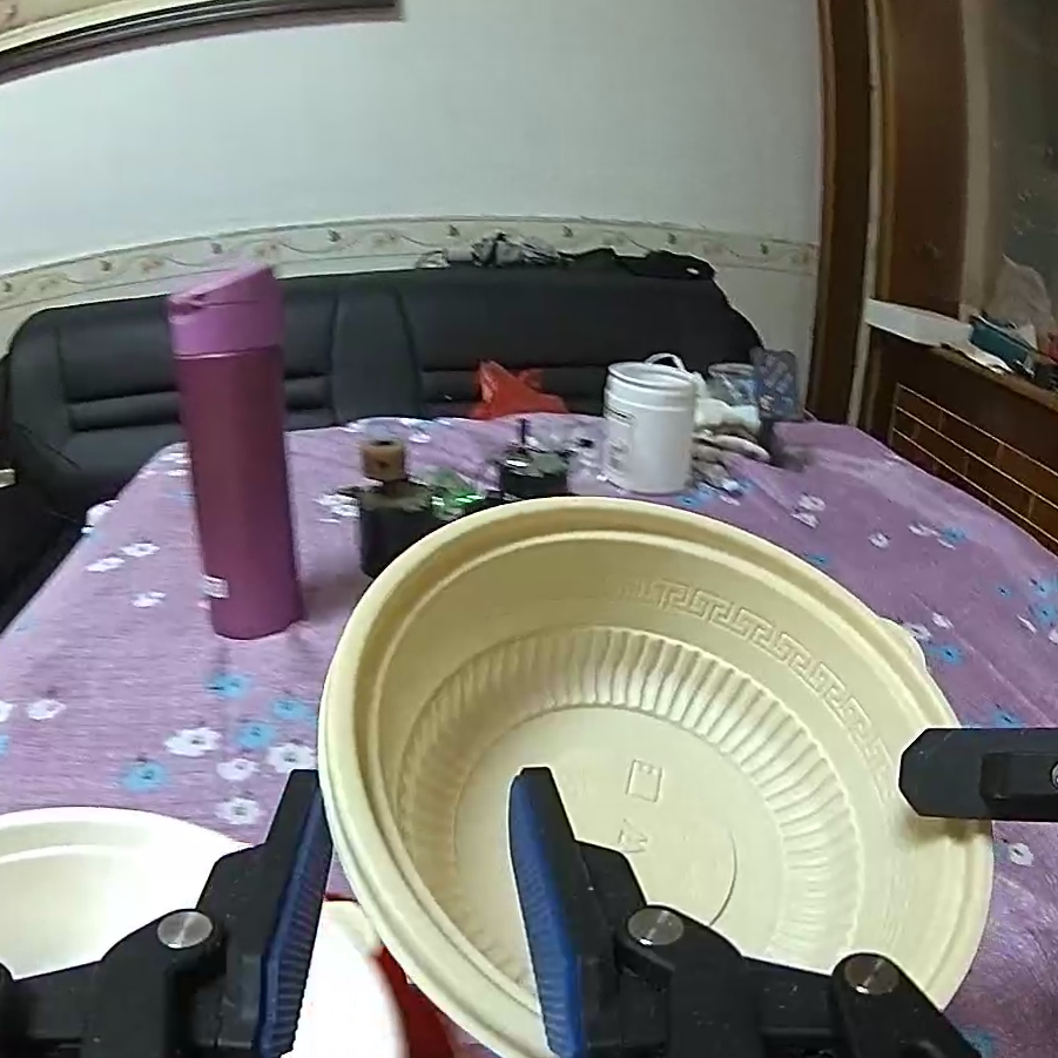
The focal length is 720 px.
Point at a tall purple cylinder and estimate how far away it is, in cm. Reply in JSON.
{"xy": [228, 321], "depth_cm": 36.5}
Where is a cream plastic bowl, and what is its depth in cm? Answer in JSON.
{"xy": [723, 719], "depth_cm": 18.4}
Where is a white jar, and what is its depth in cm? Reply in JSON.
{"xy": [646, 401], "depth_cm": 59.3}
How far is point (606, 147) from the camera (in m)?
1.546
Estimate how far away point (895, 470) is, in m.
0.639
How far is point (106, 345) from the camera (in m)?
1.462
